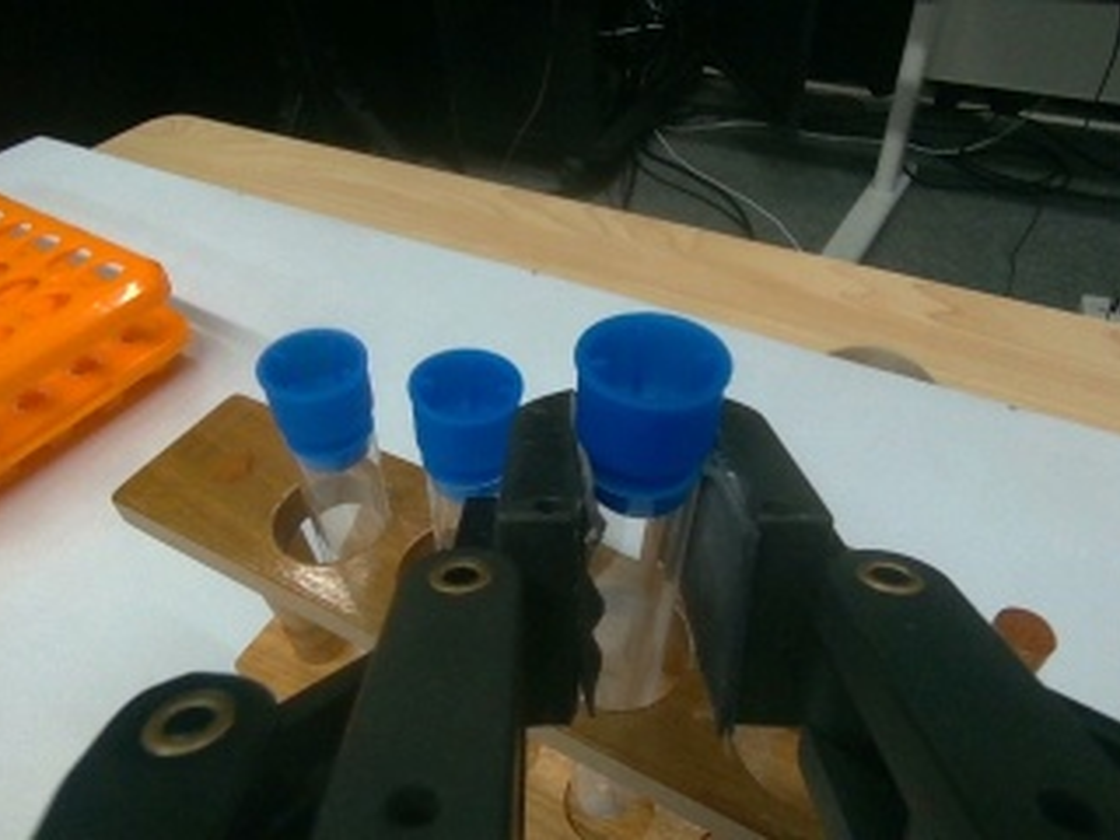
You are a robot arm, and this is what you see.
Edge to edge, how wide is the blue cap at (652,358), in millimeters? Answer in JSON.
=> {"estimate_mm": 13}
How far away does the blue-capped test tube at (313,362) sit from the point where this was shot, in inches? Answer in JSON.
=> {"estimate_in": 4.6}
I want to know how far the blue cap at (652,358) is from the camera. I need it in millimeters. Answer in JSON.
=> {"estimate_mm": 75}
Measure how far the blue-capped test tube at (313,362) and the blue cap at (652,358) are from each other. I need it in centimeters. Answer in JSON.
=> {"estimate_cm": 6.2}
